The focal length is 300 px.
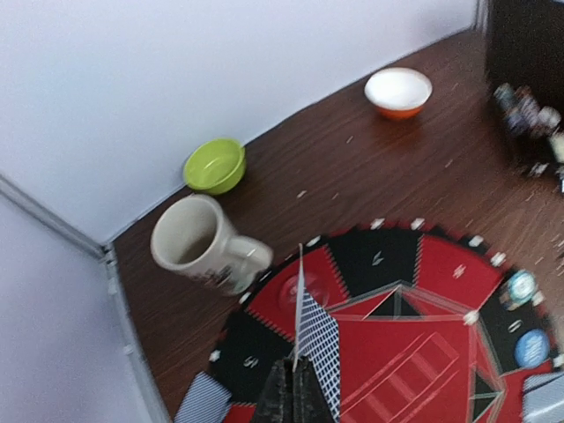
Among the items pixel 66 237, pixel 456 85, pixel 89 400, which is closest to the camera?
pixel 89 400

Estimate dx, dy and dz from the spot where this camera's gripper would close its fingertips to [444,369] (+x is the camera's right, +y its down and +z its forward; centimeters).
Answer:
(18.1, 12.5, 19.5)

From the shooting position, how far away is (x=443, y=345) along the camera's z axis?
30.3 cm

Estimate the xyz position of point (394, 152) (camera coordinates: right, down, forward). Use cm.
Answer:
(16.9, -11.0, 45.6)

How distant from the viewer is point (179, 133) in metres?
0.487

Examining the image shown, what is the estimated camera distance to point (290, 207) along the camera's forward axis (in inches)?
18.09

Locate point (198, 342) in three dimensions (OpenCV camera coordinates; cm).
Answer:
(-13.4, 17.7, 39.2)

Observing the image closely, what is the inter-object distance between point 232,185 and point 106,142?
0.235m

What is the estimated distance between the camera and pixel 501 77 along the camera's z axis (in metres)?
0.436

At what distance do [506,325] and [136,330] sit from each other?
1.815 ft

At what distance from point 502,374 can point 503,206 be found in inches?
9.26

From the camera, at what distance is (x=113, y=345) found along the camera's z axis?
0.415m

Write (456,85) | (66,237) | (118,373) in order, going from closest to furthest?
1. (118,373)
2. (66,237)
3. (456,85)

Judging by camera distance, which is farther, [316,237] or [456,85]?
[456,85]

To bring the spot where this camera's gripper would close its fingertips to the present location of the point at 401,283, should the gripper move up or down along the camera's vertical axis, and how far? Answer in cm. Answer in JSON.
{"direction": "down", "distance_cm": 2.8}

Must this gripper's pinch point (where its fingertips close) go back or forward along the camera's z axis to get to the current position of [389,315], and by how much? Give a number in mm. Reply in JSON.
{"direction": "forward", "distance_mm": 249}

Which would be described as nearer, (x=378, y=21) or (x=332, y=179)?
(x=332, y=179)

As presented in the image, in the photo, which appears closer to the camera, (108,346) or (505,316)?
(505,316)

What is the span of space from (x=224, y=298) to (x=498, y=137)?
0.525 m

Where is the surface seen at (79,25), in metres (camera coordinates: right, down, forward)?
(-0.293, -0.269, 0.278)

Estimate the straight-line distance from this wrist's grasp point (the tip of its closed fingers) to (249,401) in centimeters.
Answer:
30.5

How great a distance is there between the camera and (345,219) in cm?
42.3

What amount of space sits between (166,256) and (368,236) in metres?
0.263

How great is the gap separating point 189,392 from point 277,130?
47.5cm

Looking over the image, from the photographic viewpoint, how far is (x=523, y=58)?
40.0cm

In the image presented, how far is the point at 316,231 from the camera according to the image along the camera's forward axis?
0.428m

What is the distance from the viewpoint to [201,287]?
17.09 inches
